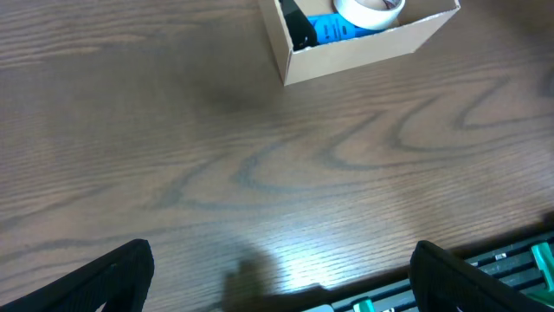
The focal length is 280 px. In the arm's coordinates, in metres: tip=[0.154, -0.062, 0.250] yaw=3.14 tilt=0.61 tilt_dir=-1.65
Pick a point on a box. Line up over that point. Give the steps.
Box: at (318, 61)
Going straight down, the gripper lands at: (266, 213)
Offset right in the picture ≈ 0.054 m
Offset up in the picture ≈ 0.170 m
Picture right, in the arm's axes = (cos(yaw), sin(yaw)) = (cos(3.14), sin(3.14)) = (-1.000, 0.002)
Picture up, in the arm's axes = (-sin(yaw), cos(yaw)) = (-0.002, -1.000)
Move = offset right × picture right + offset up × picture up = 0.054 × (-1.000, 0.002) + 0.170 × (-0.002, -1.000) = (-0.054, -0.170) m
Target = tip + move = (0.154, -0.062) + (-0.054, -0.170) = (0.100, -0.232) m
Length of the move = √((-0.054)² + (-0.170)²) = 0.178 m
Lined up before moving (within 0.02 m)? 0.178 ≥ 0.02, so no
